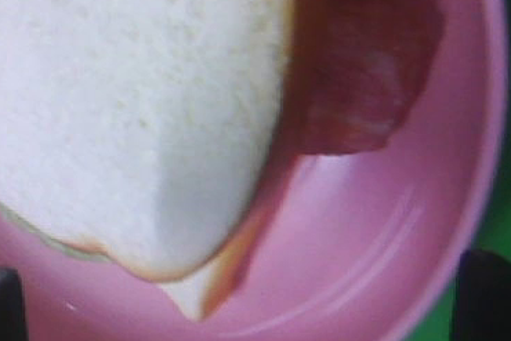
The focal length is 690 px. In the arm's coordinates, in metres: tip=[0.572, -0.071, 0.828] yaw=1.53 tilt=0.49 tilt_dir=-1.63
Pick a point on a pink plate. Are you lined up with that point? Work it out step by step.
Pink plate: at (355, 260)
Going straight down, the gripper lands at: (358, 161)
Offset right in the image ~ 0.004 m
Offset up in the image ~ -0.025 m
Image right, in the arm's axes = (cos(yaw), sin(yaw)) = (cos(1.53), sin(1.53)) = (0.041, 0.999)
Image up, in the arm's axes = (-sin(yaw), cos(yaw)) = (-0.999, 0.041)
Move = offset right * image right + offset up * image up = 0.004 * (0.041, 0.999) + (-0.025) * (-0.999, 0.041) = (0.025, 0.003) m
Goal = tip + move = (0.572, -0.071) + (0.025, 0.003) = (0.597, -0.068) m
Length of the move = sqrt(0.025**2 + 0.003**2) = 0.025 m
Lined up (within 0.02 m)? 0.025 >= 0.02, so no
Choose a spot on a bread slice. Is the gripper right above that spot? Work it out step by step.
Bread slice: at (84, 4)
Going straight down, the gripper lands at: (358, 161)
Offset right in the image ~ -0.051 m
Offset up in the image ~ 0.044 m
Image right, in the arm's axes = (cos(yaw), sin(yaw)) = (cos(1.53), sin(1.53)) = (0.041, 0.999)
Image up, in the arm's axes = (-sin(yaw), cos(yaw)) = (-0.999, 0.041)
Move = offset right * image right + offset up * image up = -0.051 * (0.041, 0.999) + 0.044 * (-0.999, 0.041) = (-0.046, -0.049) m
Goal = tip + move = (0.572, -0.071) + (-0.046, -0.049) = (0.526, -0.120) m
Length of the move = sqrt((-0.046)**2 + (-0.049)**2) = 0.067 m
Lined up (within 0.02 m)? 0.067 >= 0.02, so no
